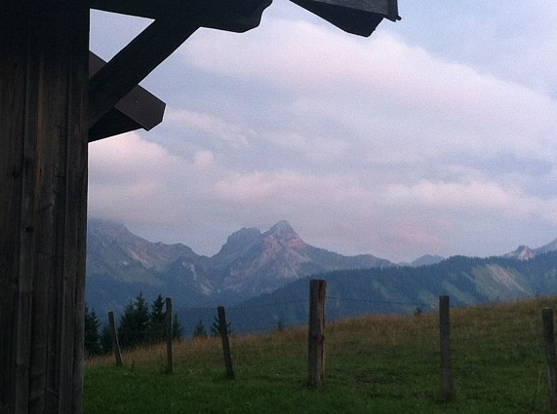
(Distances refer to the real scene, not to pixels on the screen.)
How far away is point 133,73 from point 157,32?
0.31m

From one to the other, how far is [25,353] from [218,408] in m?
6.91

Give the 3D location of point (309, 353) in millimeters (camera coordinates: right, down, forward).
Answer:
(579, 2720, 13796)

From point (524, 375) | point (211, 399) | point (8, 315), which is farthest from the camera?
point (524, 375)

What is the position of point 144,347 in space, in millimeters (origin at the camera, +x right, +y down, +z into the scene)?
(-4630, 4867, 25565)

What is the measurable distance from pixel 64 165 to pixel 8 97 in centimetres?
53

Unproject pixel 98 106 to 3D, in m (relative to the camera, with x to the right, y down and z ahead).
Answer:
(-1.21, -0.67, 4.94)

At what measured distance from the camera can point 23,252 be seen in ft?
14.7

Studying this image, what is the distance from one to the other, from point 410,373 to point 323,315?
2997mm

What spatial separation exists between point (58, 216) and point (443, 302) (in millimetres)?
9764

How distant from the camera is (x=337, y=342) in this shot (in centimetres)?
2198

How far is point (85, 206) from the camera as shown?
15.7 feet

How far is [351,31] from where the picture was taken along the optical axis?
4880mm

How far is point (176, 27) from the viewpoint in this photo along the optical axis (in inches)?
190

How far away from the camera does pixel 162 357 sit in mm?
19994

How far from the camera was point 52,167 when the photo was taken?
4640 mm

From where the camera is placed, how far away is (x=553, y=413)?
442 inches

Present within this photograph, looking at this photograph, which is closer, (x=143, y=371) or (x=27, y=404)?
(x=27, y=404)

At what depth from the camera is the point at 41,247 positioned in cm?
457

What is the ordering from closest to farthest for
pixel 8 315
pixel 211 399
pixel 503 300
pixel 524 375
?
pixel 8 315, pixel 211 399, pixel 524 375, pixel 503 300

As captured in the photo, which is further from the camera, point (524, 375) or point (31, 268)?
point (524, 375)

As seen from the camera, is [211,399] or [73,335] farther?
[211,399]

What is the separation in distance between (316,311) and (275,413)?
347cm
